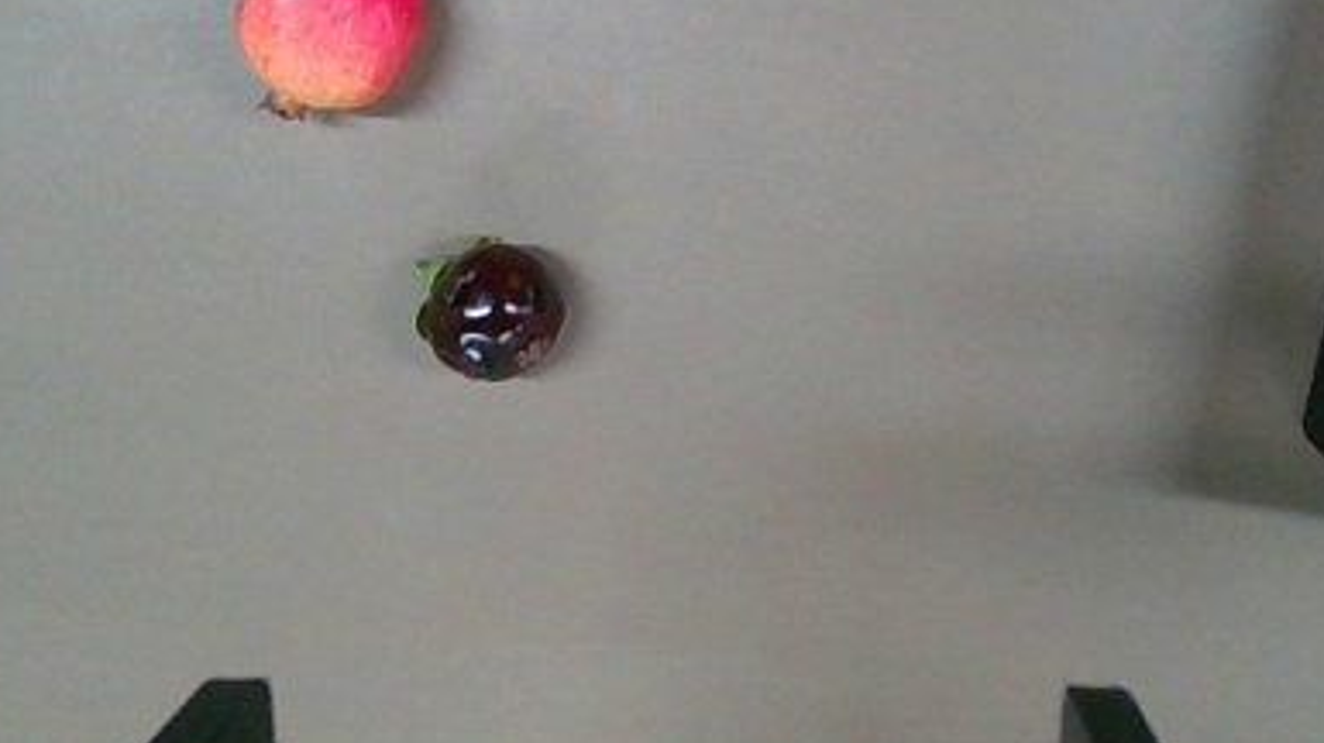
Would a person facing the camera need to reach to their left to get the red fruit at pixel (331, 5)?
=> No.
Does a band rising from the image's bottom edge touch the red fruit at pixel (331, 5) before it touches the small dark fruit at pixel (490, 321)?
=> No.
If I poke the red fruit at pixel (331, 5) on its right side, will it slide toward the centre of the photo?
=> No.
